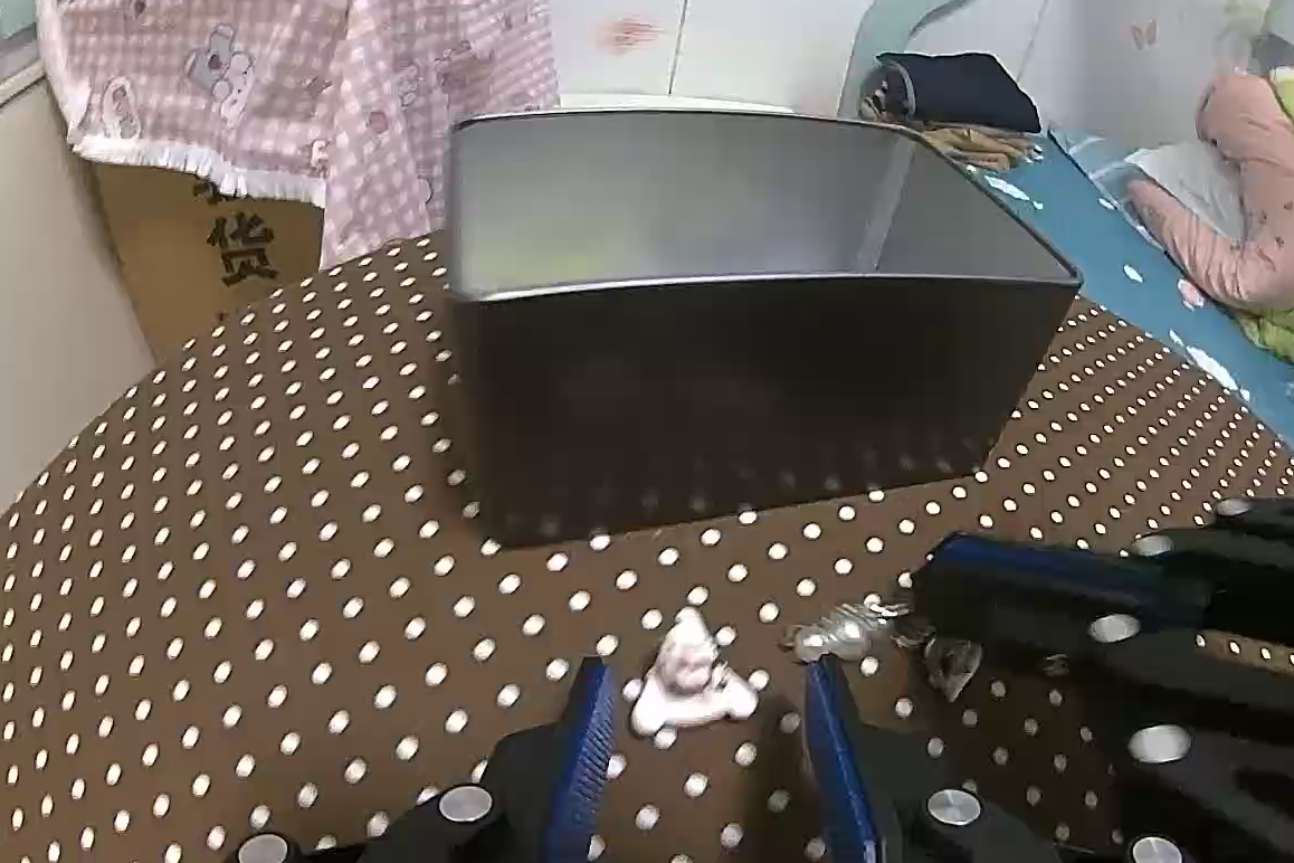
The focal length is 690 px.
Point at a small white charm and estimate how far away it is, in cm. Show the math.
Location: (691, 680)
Opposite edges: (629, 727), (721, 659)
Size in the image = √((721 - 629)² + (727 - 659)²) = 114 px
True size ≈ 2.3 cm
Depth = focal length × true size / size in the image = 690 × 2.3 / 114 = 13.9 cm
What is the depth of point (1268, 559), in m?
0.107
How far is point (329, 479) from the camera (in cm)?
16.0
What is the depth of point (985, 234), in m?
0.174
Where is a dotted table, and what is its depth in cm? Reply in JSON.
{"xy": [188, 627], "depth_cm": 12.5}
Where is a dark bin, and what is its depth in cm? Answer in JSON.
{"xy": [747, 381], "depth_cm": 13.6}
